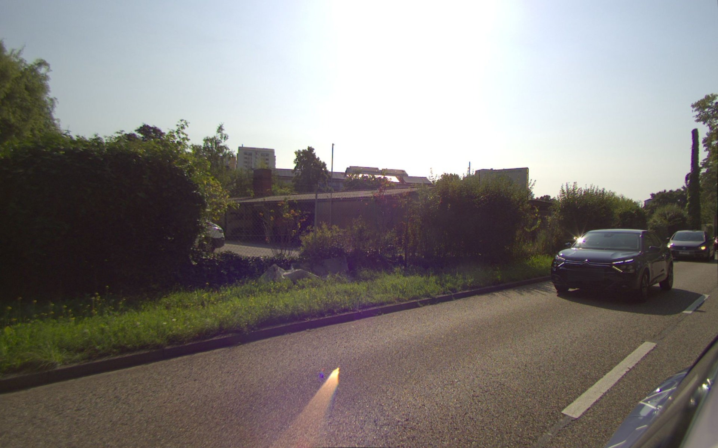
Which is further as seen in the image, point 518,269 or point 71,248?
point 518,269

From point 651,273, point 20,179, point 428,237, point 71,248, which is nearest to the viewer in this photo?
point 20,179

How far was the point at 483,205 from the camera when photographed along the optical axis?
1207cm

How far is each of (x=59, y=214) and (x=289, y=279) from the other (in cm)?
397

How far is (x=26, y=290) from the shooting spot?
18.6 feet

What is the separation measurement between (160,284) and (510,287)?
7.97 meters

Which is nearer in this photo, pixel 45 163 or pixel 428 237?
pixel 45 163

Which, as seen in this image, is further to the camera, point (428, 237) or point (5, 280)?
point (428, 237)

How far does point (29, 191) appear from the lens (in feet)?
18.4

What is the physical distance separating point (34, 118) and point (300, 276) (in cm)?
1955

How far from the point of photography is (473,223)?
12.2 m

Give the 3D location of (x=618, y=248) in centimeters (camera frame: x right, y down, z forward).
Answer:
(609, 63, 854)

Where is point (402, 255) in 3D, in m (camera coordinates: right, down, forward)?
(1.42, 1.00, 10.79)

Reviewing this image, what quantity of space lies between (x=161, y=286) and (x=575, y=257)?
8596 millimetres

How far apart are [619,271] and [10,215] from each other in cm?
1085

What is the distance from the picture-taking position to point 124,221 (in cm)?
645

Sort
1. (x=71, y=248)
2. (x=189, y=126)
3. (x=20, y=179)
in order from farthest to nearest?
(x=189, y=126) → (x=71, y=248) → (x=20, y=179)

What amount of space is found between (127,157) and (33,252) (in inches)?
78.8

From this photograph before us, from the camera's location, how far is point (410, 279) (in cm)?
812

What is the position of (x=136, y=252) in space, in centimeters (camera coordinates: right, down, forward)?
(-388, 56, 661)

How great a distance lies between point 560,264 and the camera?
28.8 ft

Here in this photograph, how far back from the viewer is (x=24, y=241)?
5581mm

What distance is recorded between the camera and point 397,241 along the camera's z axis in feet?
34.8
